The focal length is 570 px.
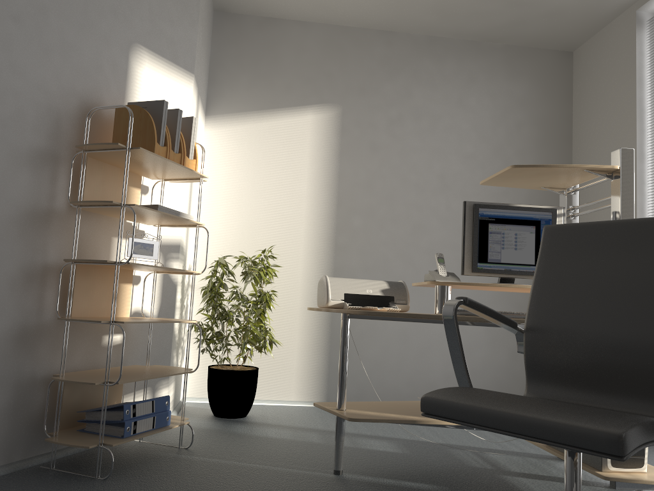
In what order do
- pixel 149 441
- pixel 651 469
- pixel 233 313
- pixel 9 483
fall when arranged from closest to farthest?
pixel 9 483 < pixel 651 469 < pixel 149 441 < pixel 233 313

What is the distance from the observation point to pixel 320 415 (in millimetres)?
3853

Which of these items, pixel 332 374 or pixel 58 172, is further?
pixel 332 374

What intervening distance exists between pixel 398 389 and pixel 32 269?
9.18 ft

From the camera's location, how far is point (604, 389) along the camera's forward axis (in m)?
1.57

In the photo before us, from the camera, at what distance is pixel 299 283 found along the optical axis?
4.31 m

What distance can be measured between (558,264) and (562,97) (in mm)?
3476

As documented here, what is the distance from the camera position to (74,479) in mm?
2267

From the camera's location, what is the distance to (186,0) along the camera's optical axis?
11.4 ft

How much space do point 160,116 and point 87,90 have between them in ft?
1.24

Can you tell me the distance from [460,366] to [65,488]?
1598 mm

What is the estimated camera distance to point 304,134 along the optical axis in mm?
4429

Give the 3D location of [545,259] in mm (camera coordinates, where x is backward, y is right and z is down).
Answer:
(-1810, 697, 44)

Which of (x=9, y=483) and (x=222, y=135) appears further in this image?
(x=222, y=135)

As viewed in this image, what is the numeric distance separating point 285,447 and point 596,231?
1.95 m

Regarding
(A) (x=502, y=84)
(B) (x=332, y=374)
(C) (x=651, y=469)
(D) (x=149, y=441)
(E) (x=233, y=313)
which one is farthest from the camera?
(A) (x=502, y=84)

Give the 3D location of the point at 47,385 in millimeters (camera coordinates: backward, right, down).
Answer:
(-2509, -1238, 618)

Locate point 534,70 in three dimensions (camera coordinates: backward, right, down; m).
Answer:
(-4.73, 1.73, -1.46)

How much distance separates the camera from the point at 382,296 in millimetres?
2879

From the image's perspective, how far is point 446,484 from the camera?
2459mm

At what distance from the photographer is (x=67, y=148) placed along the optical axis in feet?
8.52

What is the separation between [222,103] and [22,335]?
2522mm

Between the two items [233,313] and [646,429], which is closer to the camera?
[646,429]
